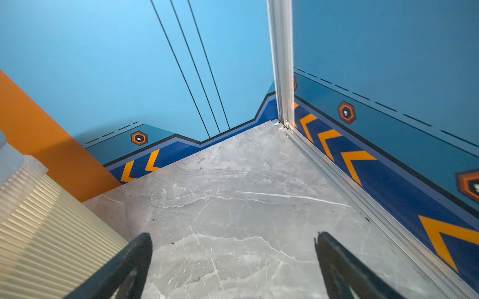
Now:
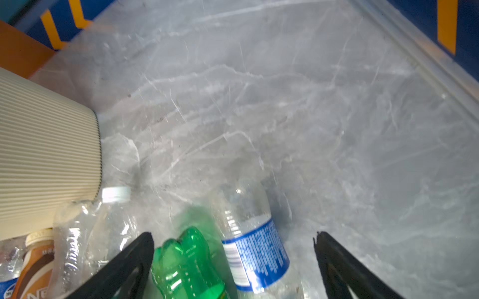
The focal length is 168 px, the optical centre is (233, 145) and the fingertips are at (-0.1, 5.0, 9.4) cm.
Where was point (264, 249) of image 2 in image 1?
out of view
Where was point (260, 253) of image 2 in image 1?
out of view
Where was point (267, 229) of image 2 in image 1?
out of view
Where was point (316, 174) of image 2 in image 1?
out of view
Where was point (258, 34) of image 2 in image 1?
[288, 217]
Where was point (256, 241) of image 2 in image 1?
out of view
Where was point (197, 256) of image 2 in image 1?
out of view
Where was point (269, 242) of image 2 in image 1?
out of view
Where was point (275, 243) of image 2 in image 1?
out of view
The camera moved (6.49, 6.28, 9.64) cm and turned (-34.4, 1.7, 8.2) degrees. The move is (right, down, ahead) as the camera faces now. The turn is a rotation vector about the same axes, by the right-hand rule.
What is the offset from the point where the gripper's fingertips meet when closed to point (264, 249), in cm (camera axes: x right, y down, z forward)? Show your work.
Match in image 1: out of view, so can't triangulate
Depth ~ 14.5 cm
Right of the camera ~ 2.6 cm
Down from the camera ~ 8.5 cm
Offset = (right, down, depth) - fingertips = (2.6, 8.5, 14.5) - (-0.1, 5.0, 9.4) = (2.7, 3.5, 5.1) cm
Is that point where the fingertips would close? no
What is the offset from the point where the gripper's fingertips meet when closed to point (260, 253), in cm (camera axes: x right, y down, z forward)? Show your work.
Match in image 1: out of view, so can't triangulate
Depth ~ 14.4 cm
Right of the camera ~ 2.3 cm
Down from the camera ~ 8.7 cm
Offset = (right, down, depth) - fingertips = (2.3, 8.7, 14.4) - (-0.1, 5.0, 9.4) = (2.4, 3.7, 5.0) cm
Is that point where the fingertips would close? no
